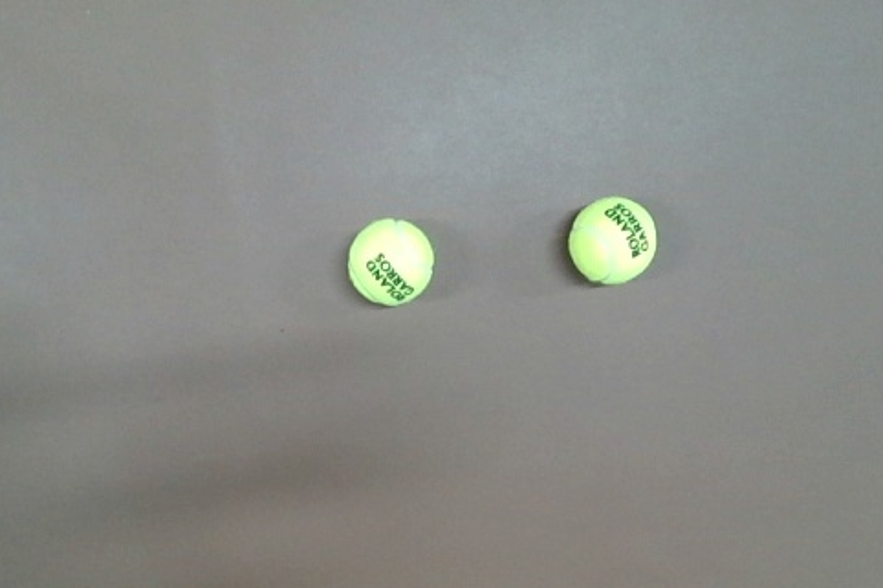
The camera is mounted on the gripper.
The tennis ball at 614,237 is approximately seven centimetres in width.
